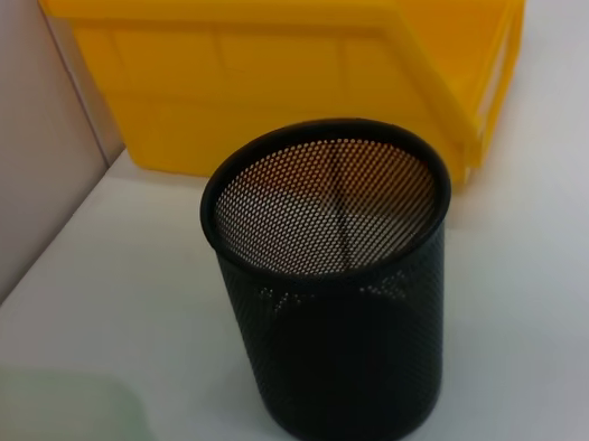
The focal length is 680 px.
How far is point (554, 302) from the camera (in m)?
0.304
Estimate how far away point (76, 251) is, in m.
0.393
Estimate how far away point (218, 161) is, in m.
0.396
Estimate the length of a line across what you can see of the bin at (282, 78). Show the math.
Physical size ≈ 21.9 cm
Edge pixels: (102, 96), (505, 96)
Apparent size = 505 - 102 = 403 px
